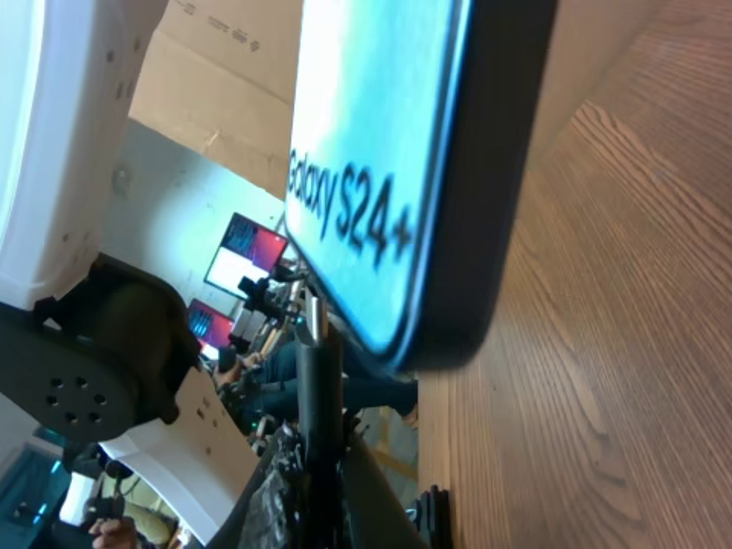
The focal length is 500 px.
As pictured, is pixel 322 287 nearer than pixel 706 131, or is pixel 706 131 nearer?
pixel 322 287

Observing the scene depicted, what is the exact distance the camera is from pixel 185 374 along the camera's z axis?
310 mm

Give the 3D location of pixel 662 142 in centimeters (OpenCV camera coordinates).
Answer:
(28.6, -12.8, 49.5)

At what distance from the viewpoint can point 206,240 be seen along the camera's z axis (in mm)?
4480

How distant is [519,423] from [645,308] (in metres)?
0.155

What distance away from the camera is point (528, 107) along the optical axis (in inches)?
1.72

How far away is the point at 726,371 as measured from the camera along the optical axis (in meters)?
0.328

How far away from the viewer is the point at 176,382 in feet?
0.989

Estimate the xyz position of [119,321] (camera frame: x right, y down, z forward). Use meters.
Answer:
(-0.141, 0.027, 0.274)

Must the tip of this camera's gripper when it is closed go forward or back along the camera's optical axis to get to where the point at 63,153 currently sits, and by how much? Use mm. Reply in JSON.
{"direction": "forward", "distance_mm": 114}

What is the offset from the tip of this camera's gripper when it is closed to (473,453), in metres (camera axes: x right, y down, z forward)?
(0.118, 0.152, 0.428)

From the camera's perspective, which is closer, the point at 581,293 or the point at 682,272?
the point at 682,272

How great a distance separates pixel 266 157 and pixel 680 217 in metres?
0.614

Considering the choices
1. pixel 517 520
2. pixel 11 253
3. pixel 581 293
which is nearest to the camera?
pixel 11 253

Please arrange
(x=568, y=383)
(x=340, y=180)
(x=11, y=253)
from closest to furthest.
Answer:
(x=340, y=180) → (x=11, y=253) → (x=568, y=383)

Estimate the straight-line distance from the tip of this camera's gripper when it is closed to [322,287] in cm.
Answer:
4.0

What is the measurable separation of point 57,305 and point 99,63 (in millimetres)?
136

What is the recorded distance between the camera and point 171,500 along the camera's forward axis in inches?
12.05

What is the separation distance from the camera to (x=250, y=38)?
2.415 feet

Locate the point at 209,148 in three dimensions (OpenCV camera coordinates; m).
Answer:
(-0.273, -0.219, 0.842)

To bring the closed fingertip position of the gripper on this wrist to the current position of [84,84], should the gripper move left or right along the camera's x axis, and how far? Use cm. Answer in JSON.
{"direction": "left", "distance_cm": 11.1}

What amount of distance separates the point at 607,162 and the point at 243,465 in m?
0.492

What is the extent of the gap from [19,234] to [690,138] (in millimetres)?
528

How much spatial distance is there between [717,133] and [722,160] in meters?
0.037

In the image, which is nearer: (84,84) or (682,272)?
(84,84)

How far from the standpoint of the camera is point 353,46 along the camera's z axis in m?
0.070

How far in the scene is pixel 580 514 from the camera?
0.370 meters
